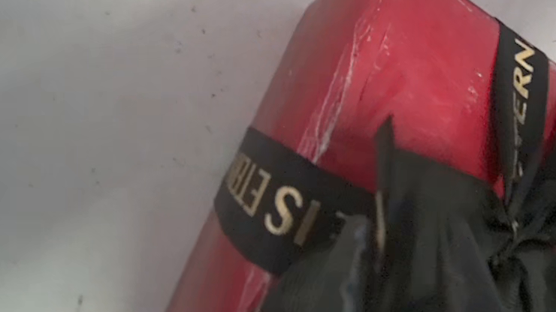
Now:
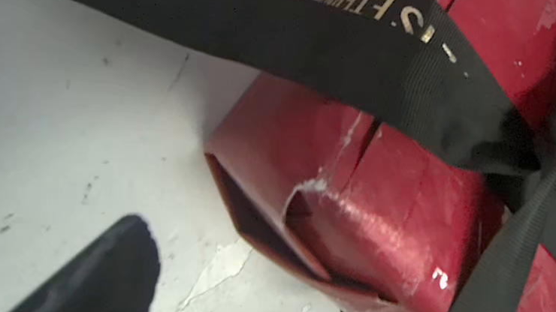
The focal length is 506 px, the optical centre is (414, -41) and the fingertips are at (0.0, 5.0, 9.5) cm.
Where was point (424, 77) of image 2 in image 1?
[306, 288]
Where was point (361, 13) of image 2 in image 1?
[242, 203]
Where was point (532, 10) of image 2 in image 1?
[446, 100]
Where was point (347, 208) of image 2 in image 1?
out of view
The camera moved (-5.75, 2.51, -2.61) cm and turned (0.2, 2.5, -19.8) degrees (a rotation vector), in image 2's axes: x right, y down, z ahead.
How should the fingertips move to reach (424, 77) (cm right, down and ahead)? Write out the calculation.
In image 1: (306, 288)
Lens distortion: small
With the camera's turn undone = (306, 288) rotated by (-0.2, -2.5, 19.8) degrees = (175, 235)
Shift in x = 175 − 424 = -249 px
Pixels from centre = 175 − 414 = -239 px
Depth = (focal length × move right − pixels from centre × move ahead) / shift = (506 × (-5.75) − (-239) × (-2.61)) / (-249) = (-2909.5 − 623.79) / (-249) = -3533.29 / (-249) = 14.2 cm
Right of the camera ≈ 0.3 cm
Down from the camera ≈ 3.1 cm
Offset = (right, down, depth) − fingertips = (0.3, 3.1, 14.2) − (0.0, 5.0, 9.5) = (0.3, -1.9, 4.7) cm
Would closing now pinch that exact spot? no
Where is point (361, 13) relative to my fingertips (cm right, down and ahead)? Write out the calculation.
In image 1: (242, 203)
Lens distortion: small
With the camera's turn undone = (242, 203) rotated by (-0.2, -2.5, 19.8) degrees = (142, 132)
Shift in x = 142 − 361 = -219 px
Pixels from centre = 142 − 414 = -272 px
Depth = (focal length × move right − pixels from centre × move ahead) / shift = (506 × (-5.75) − (-272) × (-2.61)) / (-219) = (-2909.5 − 709.92) / (-219) = -3619.42 / (-219) = 16.5 cm
Right of the camera = (x − centre x) × depth / focal length = (361 − 414) × 16.5 / 506 = -1.7 cm
Down from the camera = (y − centre y) × depth / focal length = (13 − (-41)) × 16.5 / 506 = 1.8 cm
Offset = (right, down, depth) − fingertips = (-1.7, 1.8, 16.5) − (0.0, 5.0, 9.5) = (-1.7, -3.2, 7.0) cm
Would closing now pinch that exact spot? no
